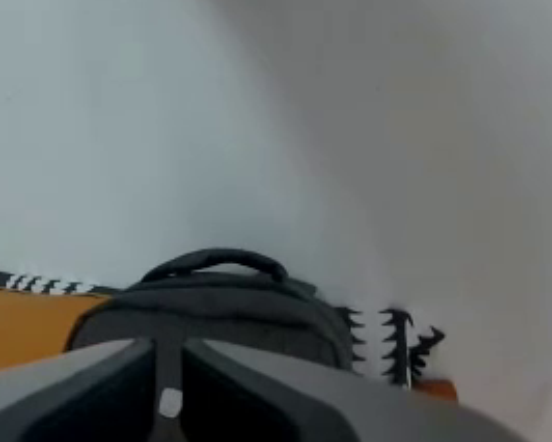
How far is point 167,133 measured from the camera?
1.094 ft

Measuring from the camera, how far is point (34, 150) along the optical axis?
0.39 metres

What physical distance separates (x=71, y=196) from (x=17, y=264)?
1.068 ft

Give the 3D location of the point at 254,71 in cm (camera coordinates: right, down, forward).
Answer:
(-1.5, -14.3, 28.6)

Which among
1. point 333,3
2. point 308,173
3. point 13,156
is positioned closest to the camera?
point 333,3

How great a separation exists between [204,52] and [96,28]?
0.15 metres

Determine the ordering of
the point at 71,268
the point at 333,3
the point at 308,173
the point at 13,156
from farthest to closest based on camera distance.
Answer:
the point at 71,268 → the point at 13,156 → the point at 308,173 → the point at 333,3

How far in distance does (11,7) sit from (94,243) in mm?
410

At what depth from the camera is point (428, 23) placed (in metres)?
0.24

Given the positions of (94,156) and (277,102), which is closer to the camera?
(277,102)

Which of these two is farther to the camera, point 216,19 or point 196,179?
point 196,179

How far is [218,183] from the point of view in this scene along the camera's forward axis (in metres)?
0.35

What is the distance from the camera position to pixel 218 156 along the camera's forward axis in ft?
1.10

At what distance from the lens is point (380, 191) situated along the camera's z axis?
31.7 centimetres

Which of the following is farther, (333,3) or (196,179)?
(196,179)

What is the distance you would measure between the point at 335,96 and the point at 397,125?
62mm

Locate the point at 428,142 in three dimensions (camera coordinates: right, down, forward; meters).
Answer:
(0.141, -0.067, 0.287)

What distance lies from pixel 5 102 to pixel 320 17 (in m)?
0.50

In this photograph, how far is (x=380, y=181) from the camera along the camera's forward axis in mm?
312

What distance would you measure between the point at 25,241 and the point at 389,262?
0.64 meters

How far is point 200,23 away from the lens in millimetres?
269

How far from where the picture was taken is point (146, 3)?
0.870 feet

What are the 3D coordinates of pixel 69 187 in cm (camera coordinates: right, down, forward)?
(-31.5, -4.6, 40.9)
